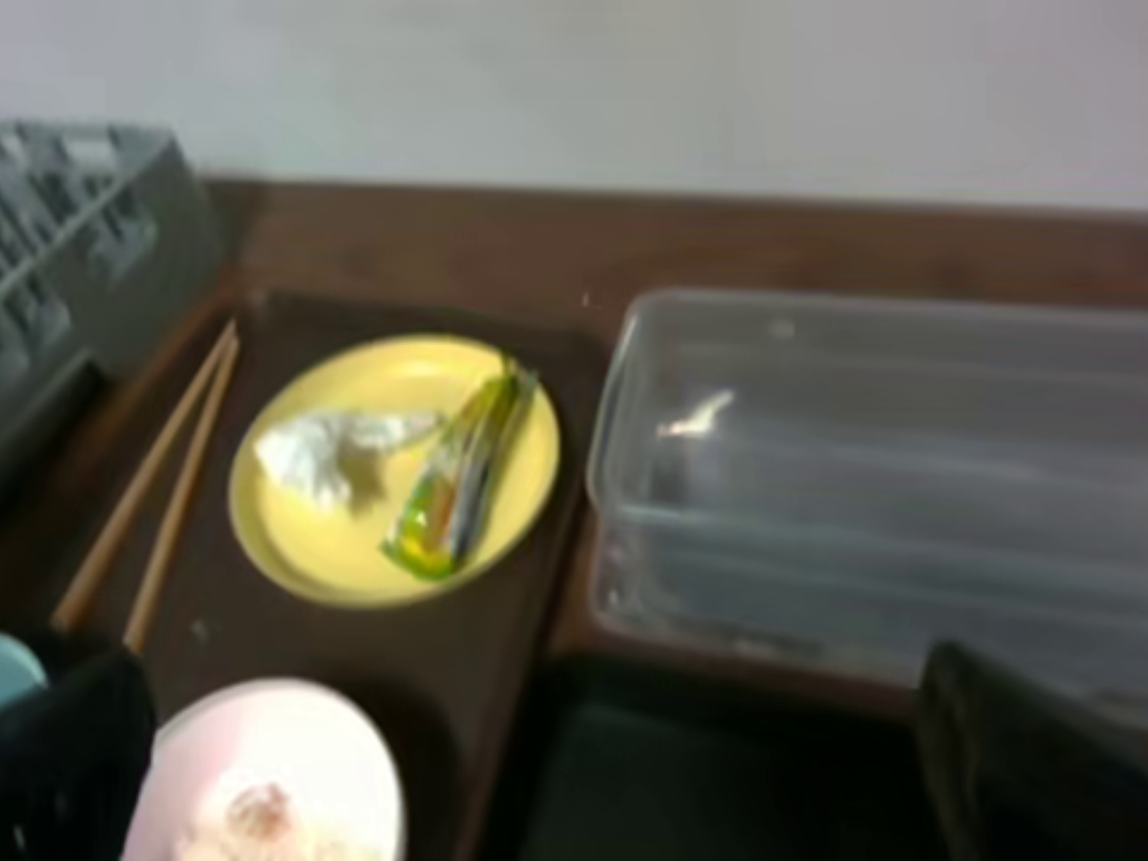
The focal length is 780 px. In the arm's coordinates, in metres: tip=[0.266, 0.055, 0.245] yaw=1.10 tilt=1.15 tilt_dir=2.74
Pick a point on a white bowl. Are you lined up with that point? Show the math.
White bowl: at (278, 733)
Spot straight below the gripper: below the image
Gap right in the image ~ -0.138 m
Gap up in the image ~ 0.081 m
Image right, in the arm's axes = (cos(yaw), sin(yaw)) = (cos(1.10), sin(1.10)) = (0.454, 0.891)
Image up, in the arm's axes = (-sin(yaw), cos(yaw)) = (-0.891, 0.454)
Move = gap right * image right + gap up * image up = -0.138 * (0.454, 0.891) + 0.081 * (-0.891, 0.454) = (-0.135, -0.086) m
Target = tip + move = (0.266, 0.055) + (-0.135, -0.086) = (0.131, -0.031) m
Length of the move = sqrt((-0.135)**2 + (-0.086)**2) = 0.160 m
Lined up (within 0.02 m)? 0.160 >= 0.02, so no
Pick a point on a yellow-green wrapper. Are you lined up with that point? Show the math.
Yellow-green wrapper: at (438, 524)
Spot straight below the gripper: below the image
Gap right in the image ~ -0.080 m
Gap up in the image ~ 0.190 m
Image right, in the arm's axes = (cos(yaw), sin(yaw)) = (cos(1.10), sin(1.10)) = (0.454, 0.891)
Image up, in the arm's axes = (-sin(yaw), cos(yaw)) = (-0.891, 0.454)
Move = gap right * image right + gap up * image up = -0.080 * (0.454, 0.891) + 0.190 * (-0.891, 0.454) = (-0.206, 0.015) m
Target = tip + move = (0.266, 0.055) + (-0.206, 0.015) = (0.060, 0.070) m
Length of the move = sqrt((-0.206)**2 + 0.015**2) = 0.207 m
Lined up (within 0.02 m)? 0.207 >= 0.02, so no
